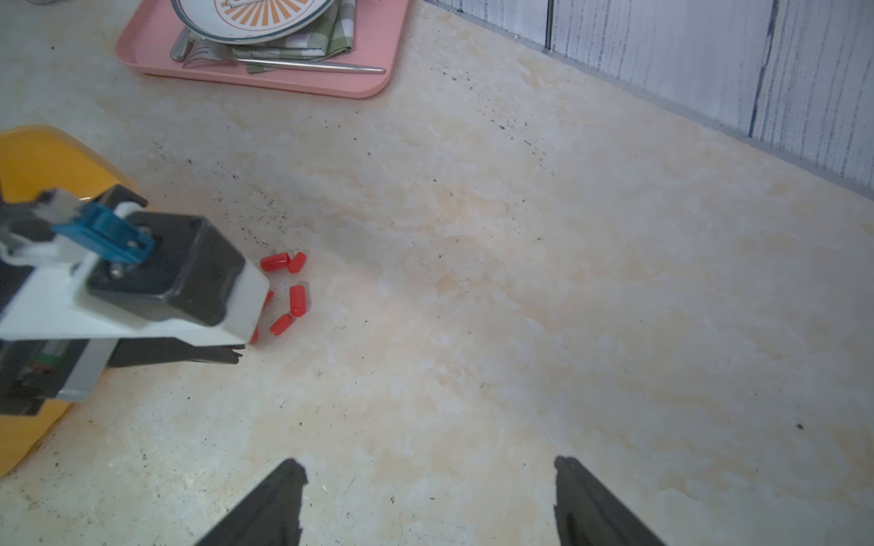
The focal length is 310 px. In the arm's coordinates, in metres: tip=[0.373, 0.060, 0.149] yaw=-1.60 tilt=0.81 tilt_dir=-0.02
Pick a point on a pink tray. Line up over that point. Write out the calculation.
Pink tray: pixel (373, 57)
Spot straight below the gripper: (434, 430)
Error right in the picture ~ -0.068 m
Error up in the picture ~ 0.352 m
Picture right, in the arm's axes = (cos(yaw), sin(yaw)) = (cos(-1.60), sin(-1.60)) = (-0.029, -1.000)
Picture up, in the arm's axes = (-sin(yaw), cos(yaw)) = (1.000, -0.029)
Move = error right * picture right + error up * picture up = -0.068 * (-0.029, -1.000) + 0.352 * (1.000, -0.029) = (0.354, 0.058) m
Target = tip + move = (0.373, 0.060) + (0.354, 0.058) = (0.727, 0.118) m
Length of the move = sqrt(0.354**2 + 0.058**2) = 0.359 m
Already lined up (within 0.02 m)? 0.359 >= 0.02, so no
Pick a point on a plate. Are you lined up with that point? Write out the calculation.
Plate: pixel (255, 18)
Spot straight below the gripper: (434, 430)
Error right in the picture ~ -0.196 m
Error up in the picture ~ 0.384 m
Picture right, in the arm's axes = (cos(yaw), sin(yaw)) = (cos(-1.60), sin(-1.60)) = (-0.029, -1.000)
Picture up, in the arm's axes = (-sin(yaw), cos(yaw)) = (1.000, -0.029)
Move = error right * picture right + error up * picture up = -0.196 * (-0.029, -1.000) + 0.384 * (1.000, -0.029) = (0.390, 0.185) m
Target = tip + move = (0.373, 0.060) + (0.390, 0.185) = (0.763, 0.245) m
Length of the move = sqrt(0.390**2 + 0.185**2) = 0.432 m
Lined up (within 0.02 m)? 0.432 >= 0.02, so no
